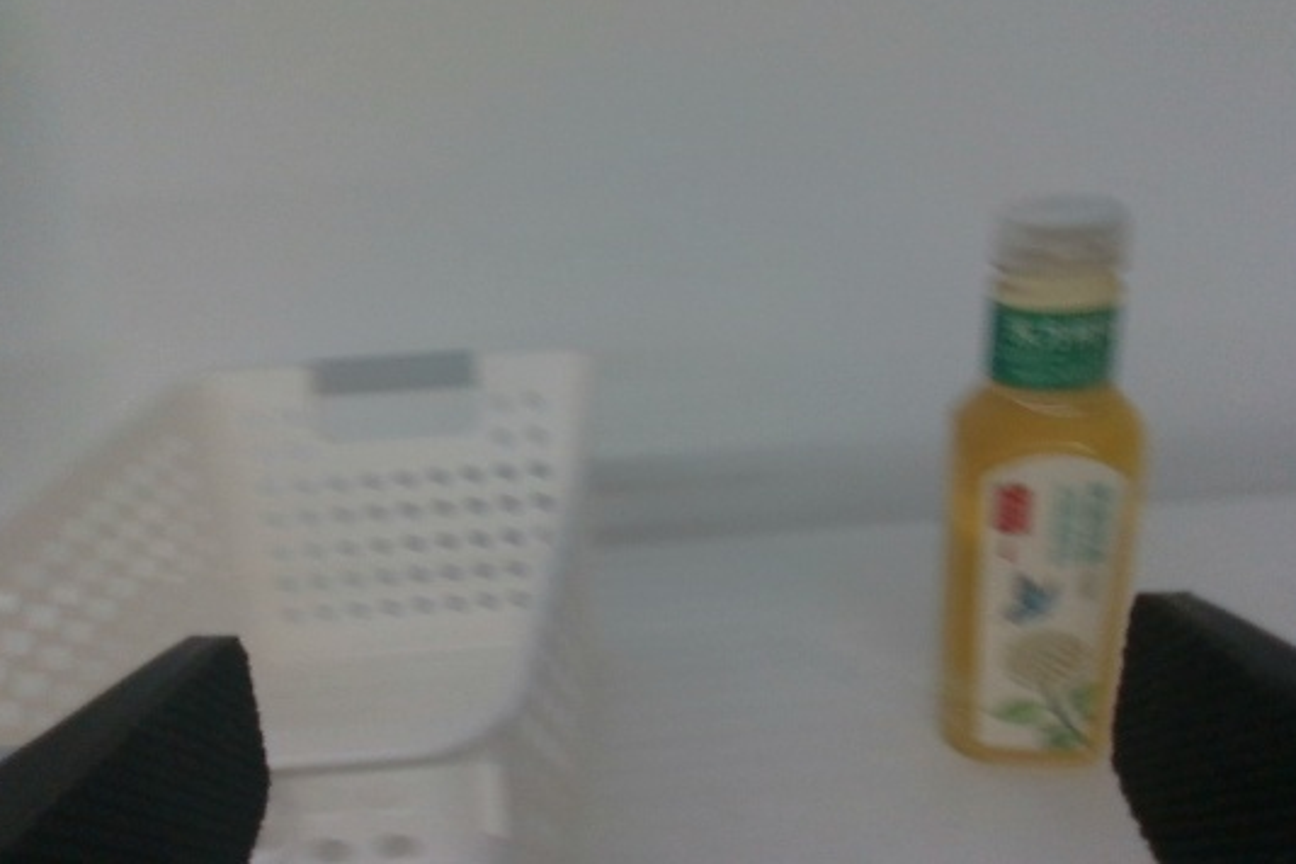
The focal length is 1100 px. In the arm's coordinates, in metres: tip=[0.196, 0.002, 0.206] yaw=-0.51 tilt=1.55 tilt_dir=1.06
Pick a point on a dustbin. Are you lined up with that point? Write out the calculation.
Dustbin: pixel (391, 561)
Going straight down, the gripper lands: below the picture
Offset right in the picture: about -0.125 m
Offset up in the picture: about 0.340 m
Picture right, in the arm's axes = (cos(yaw), sin(yaw)) = (cos(-0.51), sin(-0.51)) = (0.873, -0.488)
Picture up, in the arm's axes = (-sin(yaw), cos(yaw)) = (0.488, 0.873)
Move = offset right * picture right + offset up * picture up = -0.125 * (0.873, -0.488) + 0.340 * (0.488, 0.873) = (0.057, 0.358) m
New position = tip + move = (0.196, 0.002) + (0.057, 0.358) = (0.253, 0.360) m
Length of the move = sqrt(0.057^2 + 0.358^2) = 0.363 m
Lined up (within 0.02 m)? 0.363 >= 0.02, so no
